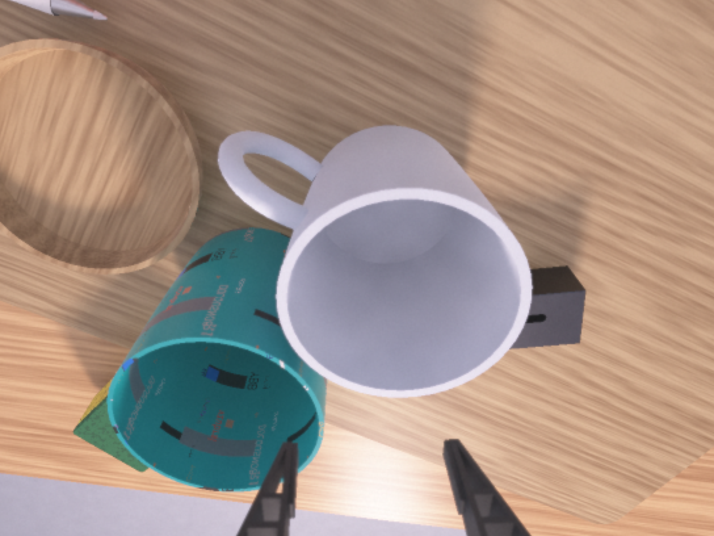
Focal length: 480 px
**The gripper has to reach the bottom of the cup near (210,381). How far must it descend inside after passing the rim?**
9.9 centimeters

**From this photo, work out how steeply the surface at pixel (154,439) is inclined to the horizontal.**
90 deg

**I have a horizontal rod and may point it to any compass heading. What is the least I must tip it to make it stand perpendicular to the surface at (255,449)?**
0 deg

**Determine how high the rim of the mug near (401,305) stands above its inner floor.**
9.6 centimeters

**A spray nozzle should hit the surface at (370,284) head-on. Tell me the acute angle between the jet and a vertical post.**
86 deg

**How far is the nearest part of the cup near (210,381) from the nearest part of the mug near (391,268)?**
0.5 centimeters

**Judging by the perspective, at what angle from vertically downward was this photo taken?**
32 deg

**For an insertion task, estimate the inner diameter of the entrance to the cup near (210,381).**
9.2 centimeters

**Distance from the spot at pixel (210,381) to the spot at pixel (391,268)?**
12.7 centimeters

